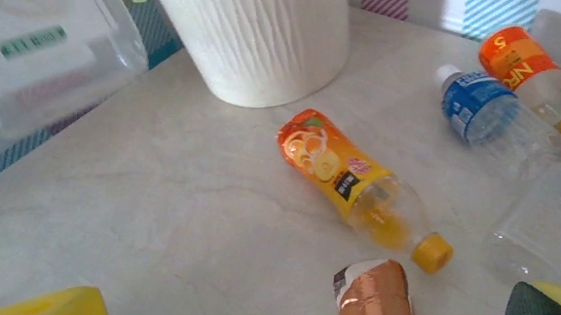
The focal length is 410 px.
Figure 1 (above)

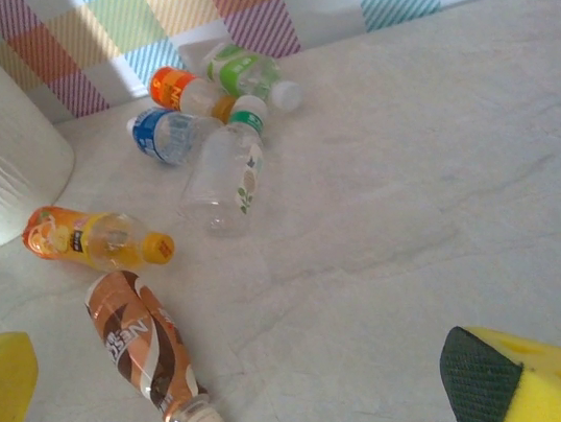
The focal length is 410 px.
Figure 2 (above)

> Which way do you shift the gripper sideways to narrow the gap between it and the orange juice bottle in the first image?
right
